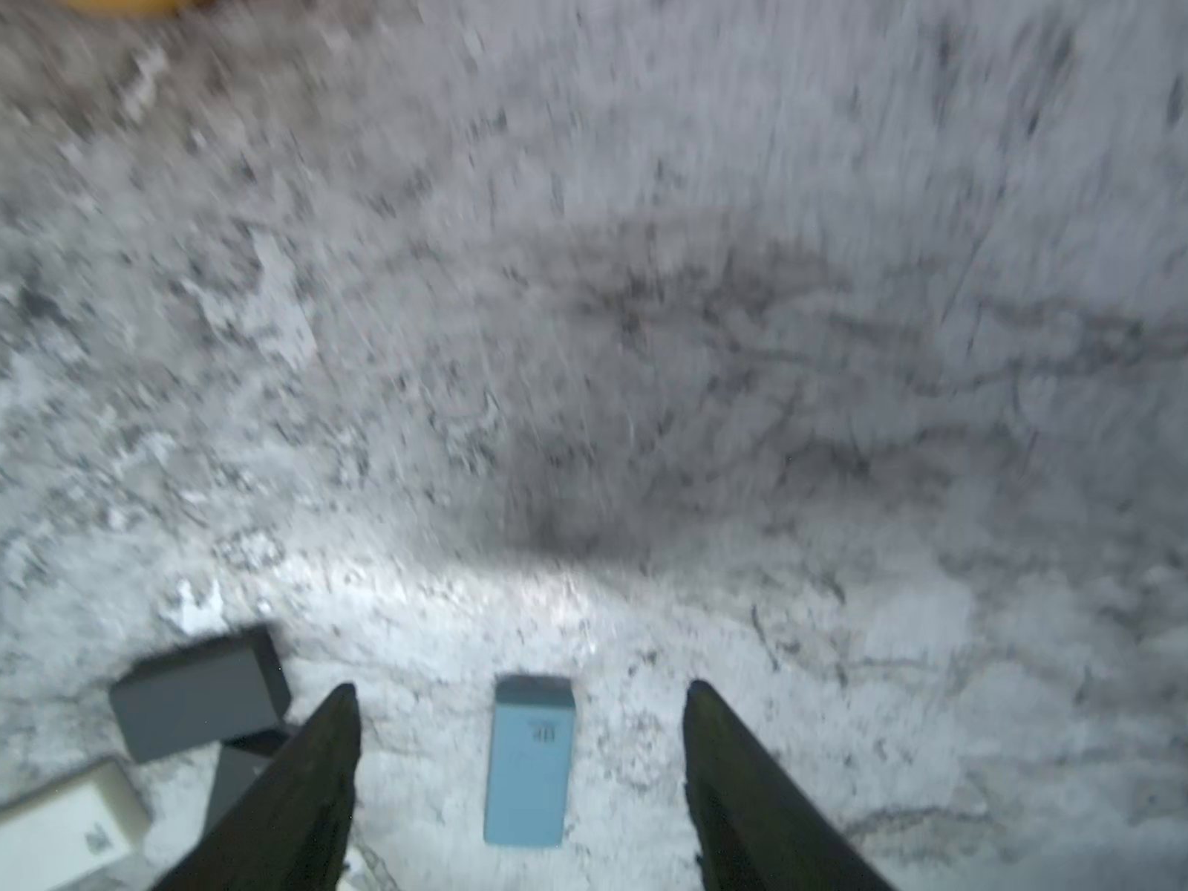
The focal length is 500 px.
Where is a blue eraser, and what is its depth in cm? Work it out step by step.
Position in the image: (535, 710)
Edges: (490, 758), (570, 765)
Size in pixels = sqrt((570 - 490)^2 + (765 - 758)^2) = 80 px
True size: about 2.5 cm
Depth = focal length * true size / size in pixels = 500 * 2.5 / 80 = 15.6 cm
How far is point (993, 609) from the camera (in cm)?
16.4
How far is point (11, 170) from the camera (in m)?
0.135
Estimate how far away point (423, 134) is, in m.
0.139
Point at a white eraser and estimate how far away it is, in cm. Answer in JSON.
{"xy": [79, 824], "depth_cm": 14.9}
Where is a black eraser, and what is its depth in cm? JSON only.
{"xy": [193, 697], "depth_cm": 14.5}
